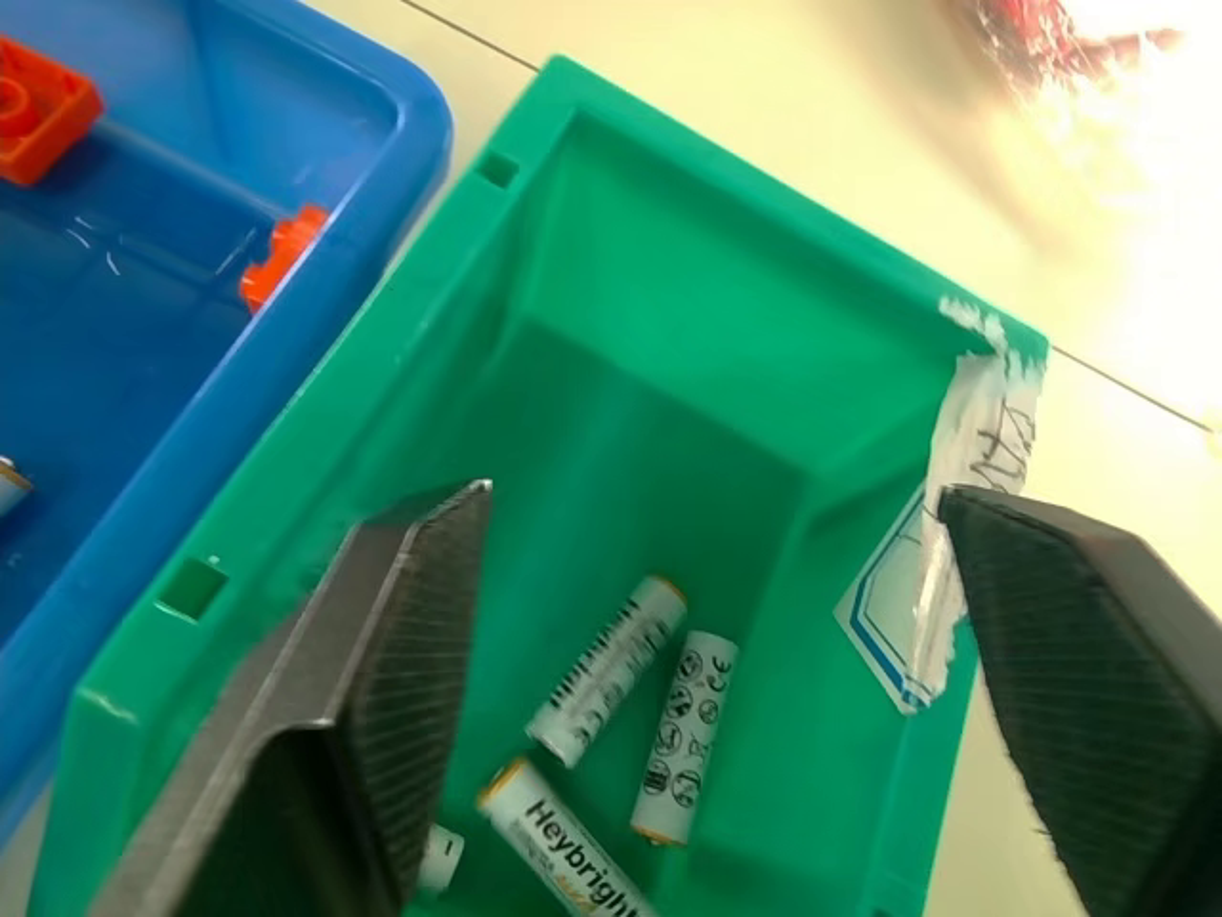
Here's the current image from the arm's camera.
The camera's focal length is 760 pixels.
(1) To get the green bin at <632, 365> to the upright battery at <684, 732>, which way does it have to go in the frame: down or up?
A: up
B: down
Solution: B
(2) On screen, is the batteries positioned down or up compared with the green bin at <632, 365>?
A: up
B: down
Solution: B
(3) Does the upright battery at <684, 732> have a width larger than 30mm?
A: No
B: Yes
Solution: A
